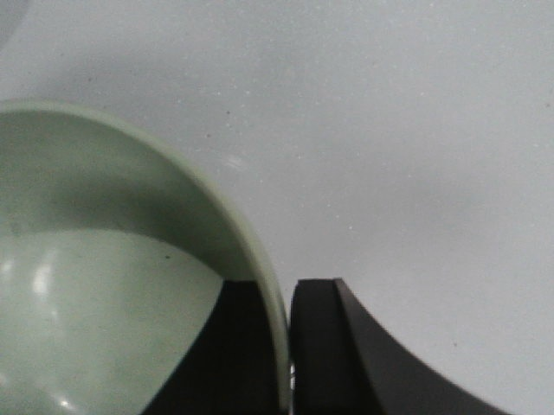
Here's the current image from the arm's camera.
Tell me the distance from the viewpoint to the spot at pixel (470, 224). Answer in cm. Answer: 16.7cm
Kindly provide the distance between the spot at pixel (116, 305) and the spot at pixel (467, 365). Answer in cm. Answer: 13.7cm
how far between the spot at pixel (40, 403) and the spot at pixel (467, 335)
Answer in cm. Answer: 16.0cm
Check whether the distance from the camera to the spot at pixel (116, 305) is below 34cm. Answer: yes
